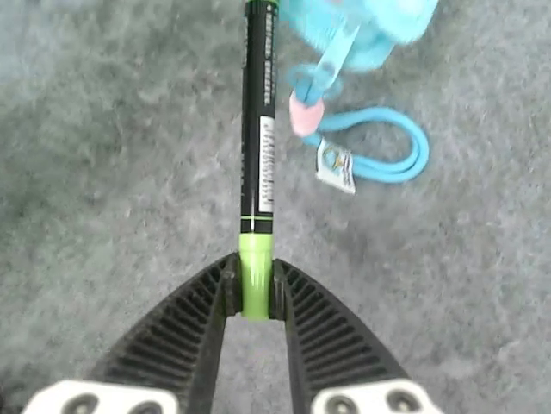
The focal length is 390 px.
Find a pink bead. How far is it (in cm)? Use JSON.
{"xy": [303, 121], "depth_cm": 21.5}
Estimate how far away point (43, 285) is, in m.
0.23
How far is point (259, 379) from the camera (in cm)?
24.3
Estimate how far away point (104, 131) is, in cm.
22.8
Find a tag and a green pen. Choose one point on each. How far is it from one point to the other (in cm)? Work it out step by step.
Tag: pixel (333, 166), depth ≈ 24.4 cm
Green pen: pixel (261, 12), depth ≈ 13.0 cm
Gap in the image plane ≈ 5.5 cm
Depth gap = 24.4 - 13.0 = 11.4 cm
Distance = √(gap in the image plane² + depth gap²) = √(5.5² + 11.4²) = 12.7 cm
